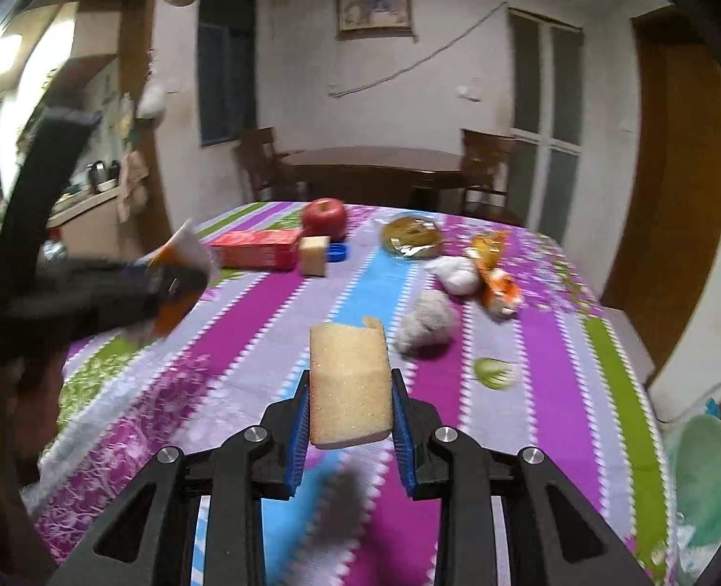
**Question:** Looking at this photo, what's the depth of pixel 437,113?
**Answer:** 194 centimetres.

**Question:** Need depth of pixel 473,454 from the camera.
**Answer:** 6 centimetres.

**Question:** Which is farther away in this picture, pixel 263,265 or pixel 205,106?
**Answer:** Pixel 205,106.

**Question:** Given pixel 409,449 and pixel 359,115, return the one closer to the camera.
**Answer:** Pixel 409,449.

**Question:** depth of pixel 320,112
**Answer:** 216 centimetres.

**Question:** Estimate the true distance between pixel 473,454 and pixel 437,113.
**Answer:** 243 centimetres.

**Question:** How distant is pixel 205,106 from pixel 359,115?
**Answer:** 121 centimetres.

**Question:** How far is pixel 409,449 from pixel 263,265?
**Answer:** 37 centimetres.

